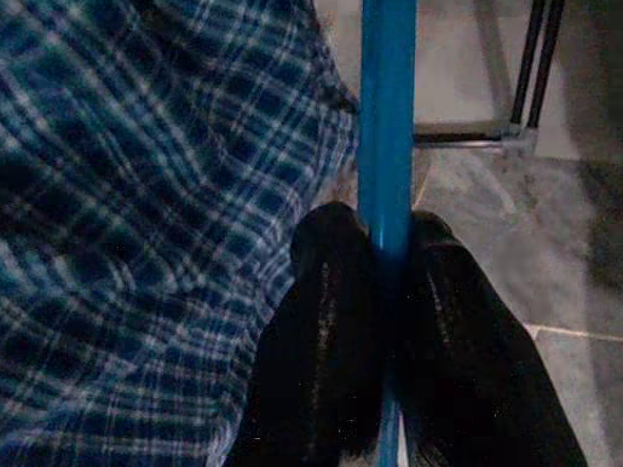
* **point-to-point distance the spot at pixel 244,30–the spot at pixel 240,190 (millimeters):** 63
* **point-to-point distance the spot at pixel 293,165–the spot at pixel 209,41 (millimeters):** 63
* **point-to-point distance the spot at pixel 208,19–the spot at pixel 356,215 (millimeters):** 126
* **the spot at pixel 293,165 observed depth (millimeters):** 220
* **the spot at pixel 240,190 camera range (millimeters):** 204
